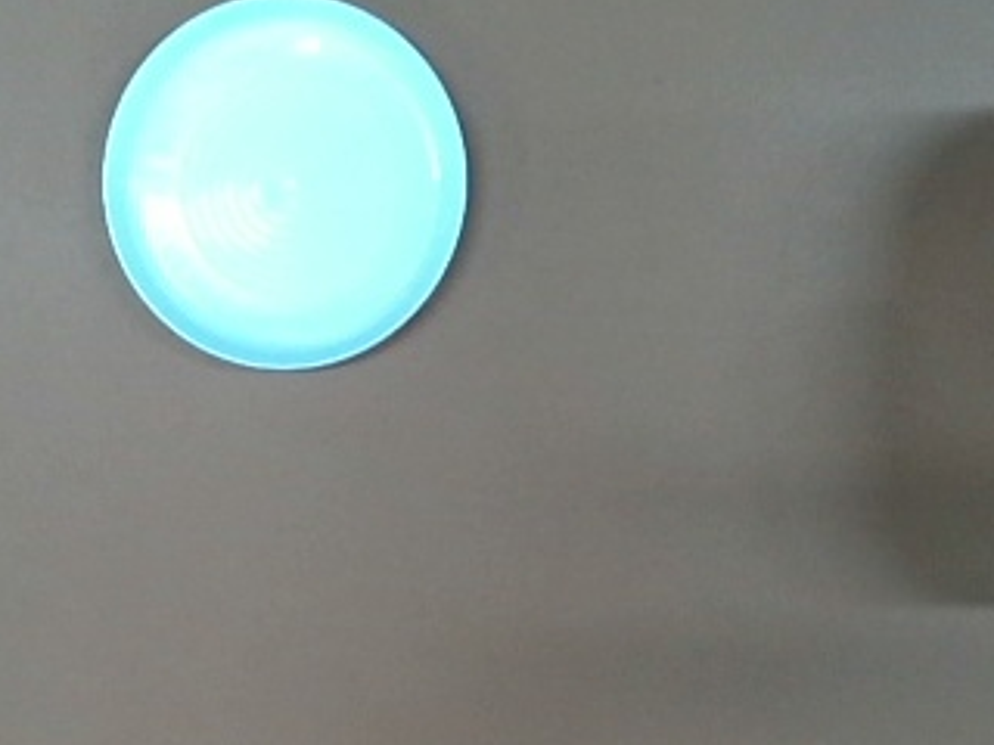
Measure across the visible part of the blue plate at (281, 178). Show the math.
Actual size ~ 18.5 cm
Opposite edges: (104, 181), (464, 181)
Apparent size = 464 - 104 = 360 px
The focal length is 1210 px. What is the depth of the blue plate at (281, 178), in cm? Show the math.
Depth = focal length * actual size / apparent size = 1210 * 18.5 / 360 = 62.2 cm
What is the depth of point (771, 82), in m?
0.609
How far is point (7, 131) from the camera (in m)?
0.631
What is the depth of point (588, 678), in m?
0.671
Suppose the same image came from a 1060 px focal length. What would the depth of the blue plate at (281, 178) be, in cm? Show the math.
Depth = focal length * actual size / apparent size = 1060 * 18.5 / 360 = 54.5 cm
